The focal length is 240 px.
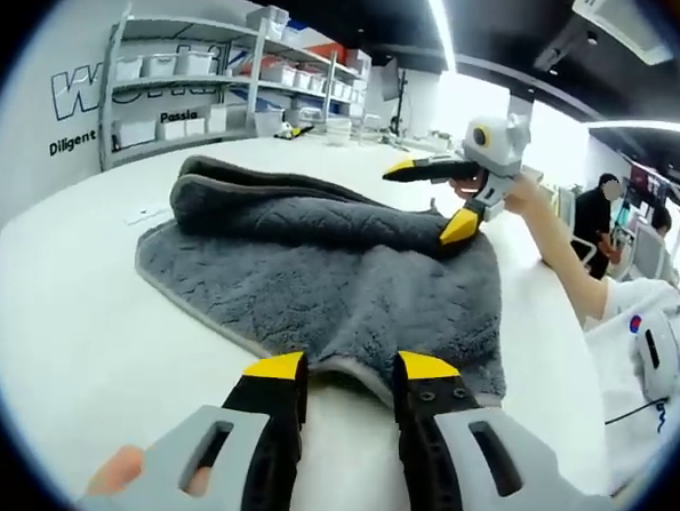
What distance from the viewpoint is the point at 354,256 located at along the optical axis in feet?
0.68

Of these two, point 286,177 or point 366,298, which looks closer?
point 366,298

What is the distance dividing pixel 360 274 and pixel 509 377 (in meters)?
0.14

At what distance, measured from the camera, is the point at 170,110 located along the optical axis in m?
1.69

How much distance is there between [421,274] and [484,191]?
5.28 inches

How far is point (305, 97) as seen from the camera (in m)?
3.31

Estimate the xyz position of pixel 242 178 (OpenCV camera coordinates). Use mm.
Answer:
(-85, -66, 193)

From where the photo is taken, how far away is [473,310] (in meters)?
0.15

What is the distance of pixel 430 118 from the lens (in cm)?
493.4

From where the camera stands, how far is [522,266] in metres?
0.28

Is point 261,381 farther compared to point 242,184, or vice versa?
point 242,184

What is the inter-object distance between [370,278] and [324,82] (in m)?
3.76

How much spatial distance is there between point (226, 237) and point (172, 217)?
132mm

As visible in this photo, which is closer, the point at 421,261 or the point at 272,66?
the point at 421,261

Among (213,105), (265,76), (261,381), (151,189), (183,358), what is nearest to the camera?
(261,381)

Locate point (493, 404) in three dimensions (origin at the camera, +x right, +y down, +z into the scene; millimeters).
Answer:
(86, 86, 98)

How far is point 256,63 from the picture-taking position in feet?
5.62

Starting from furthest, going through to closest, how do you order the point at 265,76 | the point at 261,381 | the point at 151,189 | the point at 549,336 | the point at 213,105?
the point at 265,76 → the point at 213,105 → the point at 151,189 → the point at 549,336 → the point at 261,381

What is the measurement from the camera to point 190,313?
144 mm

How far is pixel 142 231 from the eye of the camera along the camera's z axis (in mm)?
224

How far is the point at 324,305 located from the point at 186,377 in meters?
0.10

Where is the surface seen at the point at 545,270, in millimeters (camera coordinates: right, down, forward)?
(325, 27, 281)

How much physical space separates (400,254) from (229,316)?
0.15 meters
